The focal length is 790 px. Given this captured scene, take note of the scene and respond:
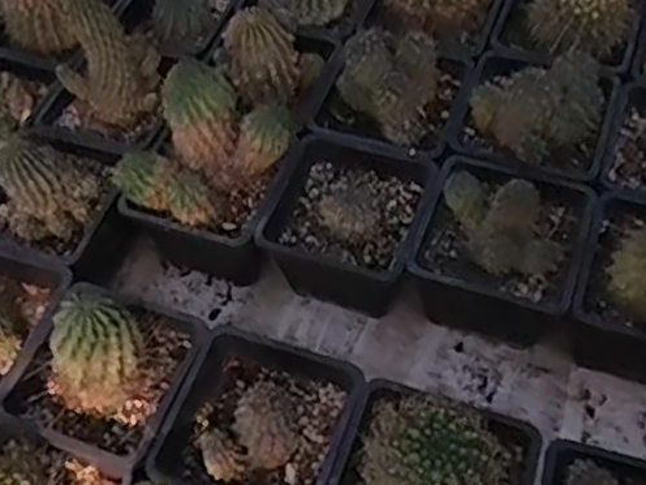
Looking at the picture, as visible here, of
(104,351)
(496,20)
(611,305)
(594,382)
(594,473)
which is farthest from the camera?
(496,20)

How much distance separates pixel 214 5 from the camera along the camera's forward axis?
934 mm

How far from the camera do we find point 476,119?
0.793 m

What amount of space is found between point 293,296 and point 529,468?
297 mm

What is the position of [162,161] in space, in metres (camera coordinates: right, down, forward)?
(-0.148, -0.075, 0.729)

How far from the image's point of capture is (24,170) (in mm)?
724

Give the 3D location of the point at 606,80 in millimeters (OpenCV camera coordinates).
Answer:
(274, -157, 782)

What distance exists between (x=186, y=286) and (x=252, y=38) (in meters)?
0.263

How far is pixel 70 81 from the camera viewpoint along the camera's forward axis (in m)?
0.828

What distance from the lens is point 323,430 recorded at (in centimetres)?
65.9

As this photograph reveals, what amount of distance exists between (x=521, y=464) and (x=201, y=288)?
0.373 metres

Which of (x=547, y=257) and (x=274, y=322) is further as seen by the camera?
(x=274, y=322)

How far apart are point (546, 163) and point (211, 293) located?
0.356m

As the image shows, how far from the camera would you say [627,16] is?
803 millimetres

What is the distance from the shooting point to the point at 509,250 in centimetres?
68.3

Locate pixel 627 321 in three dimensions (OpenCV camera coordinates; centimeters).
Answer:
(25.0, 6.5, 66.5)

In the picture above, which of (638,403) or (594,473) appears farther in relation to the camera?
(638,403)

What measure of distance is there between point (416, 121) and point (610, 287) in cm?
23.8

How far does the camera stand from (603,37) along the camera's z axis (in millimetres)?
793

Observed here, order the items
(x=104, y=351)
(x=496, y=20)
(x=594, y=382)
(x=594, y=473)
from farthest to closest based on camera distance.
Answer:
1. (x=496, y=20)
2. (x=594, y=382)
3. (x=104, y=351)
4. (x=594, y=473)

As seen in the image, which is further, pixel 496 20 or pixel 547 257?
pixel 496 20

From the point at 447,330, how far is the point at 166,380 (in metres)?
0.279

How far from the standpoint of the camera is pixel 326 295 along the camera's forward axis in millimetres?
804
